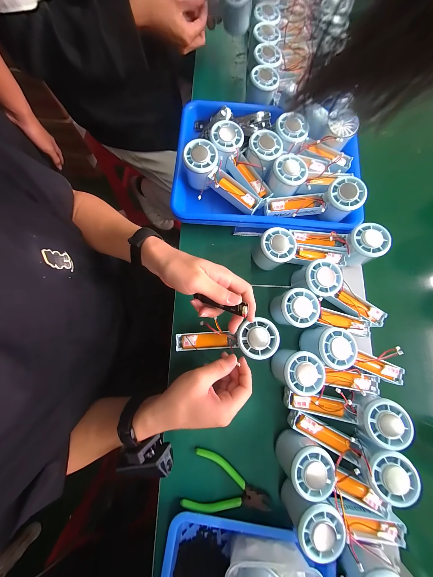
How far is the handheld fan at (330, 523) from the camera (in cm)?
25.5
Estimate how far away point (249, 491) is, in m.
0.278
